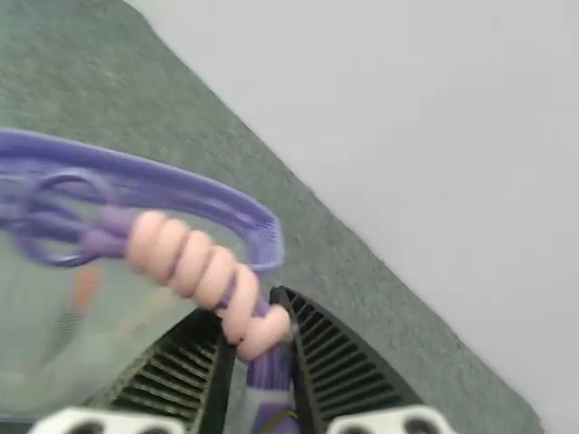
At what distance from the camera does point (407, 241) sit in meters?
0.567

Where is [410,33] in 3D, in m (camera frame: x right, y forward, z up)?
(0.119, 0.434, 0.196)

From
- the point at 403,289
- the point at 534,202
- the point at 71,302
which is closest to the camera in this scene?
the point at 71,302

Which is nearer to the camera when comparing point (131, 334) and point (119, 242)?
point (119, 242)

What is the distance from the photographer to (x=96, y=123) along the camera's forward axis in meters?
0.407

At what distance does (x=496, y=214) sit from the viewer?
0.501 m

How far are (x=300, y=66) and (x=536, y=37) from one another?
0.250 metres

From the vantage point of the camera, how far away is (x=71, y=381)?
27.0 centimetres

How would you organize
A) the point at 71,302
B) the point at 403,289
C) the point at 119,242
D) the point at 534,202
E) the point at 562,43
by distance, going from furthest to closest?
the point at 403,289 > the point at 534,202 > the point at 562,43 > the point at 71,302 > the point at 119,242

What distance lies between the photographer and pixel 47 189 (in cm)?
10.5

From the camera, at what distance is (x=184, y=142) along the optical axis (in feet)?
1.531

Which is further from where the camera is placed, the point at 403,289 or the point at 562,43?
the point at 403,289

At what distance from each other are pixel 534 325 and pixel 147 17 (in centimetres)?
66.6

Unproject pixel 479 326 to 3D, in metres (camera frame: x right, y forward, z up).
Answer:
(0.265, 0.597, -0.159)

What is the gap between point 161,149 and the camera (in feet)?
1.444

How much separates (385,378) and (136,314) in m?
0.285

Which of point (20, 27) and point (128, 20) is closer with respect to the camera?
point (20, 27)

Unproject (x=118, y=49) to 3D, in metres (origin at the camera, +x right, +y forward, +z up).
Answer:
(-0.212, 0.481, 0.198)

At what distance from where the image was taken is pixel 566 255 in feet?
1.620

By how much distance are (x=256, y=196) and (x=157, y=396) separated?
417 mm

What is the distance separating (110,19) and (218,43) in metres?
0.131

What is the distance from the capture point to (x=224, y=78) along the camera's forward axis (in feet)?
1.774

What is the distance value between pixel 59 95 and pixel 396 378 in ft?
1.408
